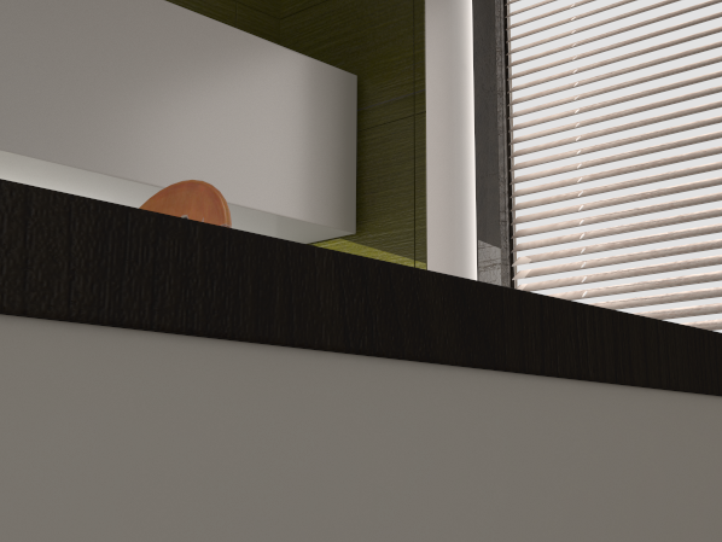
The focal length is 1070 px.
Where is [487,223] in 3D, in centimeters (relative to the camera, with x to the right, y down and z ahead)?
(32, -12, 268)

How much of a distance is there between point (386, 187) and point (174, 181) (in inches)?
23.5

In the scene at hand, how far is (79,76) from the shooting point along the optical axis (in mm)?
2224

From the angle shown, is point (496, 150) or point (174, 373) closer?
point (174, 373)

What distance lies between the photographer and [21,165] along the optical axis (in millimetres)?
2185

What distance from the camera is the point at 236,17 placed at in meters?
3.01

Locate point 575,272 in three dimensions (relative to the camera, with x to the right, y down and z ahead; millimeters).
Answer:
(2286, 14, 11302)

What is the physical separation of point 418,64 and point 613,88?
508 millimetres

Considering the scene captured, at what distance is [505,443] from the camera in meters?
0.66

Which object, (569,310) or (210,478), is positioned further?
(569,310)

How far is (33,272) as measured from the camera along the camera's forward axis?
1.45 ft

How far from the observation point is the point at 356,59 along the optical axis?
2.87 meters

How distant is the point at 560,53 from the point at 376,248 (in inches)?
378

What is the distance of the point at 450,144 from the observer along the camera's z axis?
107 inches

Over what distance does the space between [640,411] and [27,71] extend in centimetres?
168

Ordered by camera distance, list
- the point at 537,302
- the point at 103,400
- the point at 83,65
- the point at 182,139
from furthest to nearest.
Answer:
the point at 182,139
the point at 83,65
the point at 537,302
the point at 103,400

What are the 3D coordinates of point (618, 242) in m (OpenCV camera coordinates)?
(0.60, -0.07, 2.46)

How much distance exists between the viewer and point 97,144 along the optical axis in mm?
2235

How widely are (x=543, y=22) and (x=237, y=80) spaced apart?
9849mm

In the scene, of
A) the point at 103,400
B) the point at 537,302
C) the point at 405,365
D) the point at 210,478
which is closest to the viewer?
the point at 103,400

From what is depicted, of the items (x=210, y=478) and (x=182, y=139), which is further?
(x=182, y=139)

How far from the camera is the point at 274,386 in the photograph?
53 centimetres

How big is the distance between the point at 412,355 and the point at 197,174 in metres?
1.87
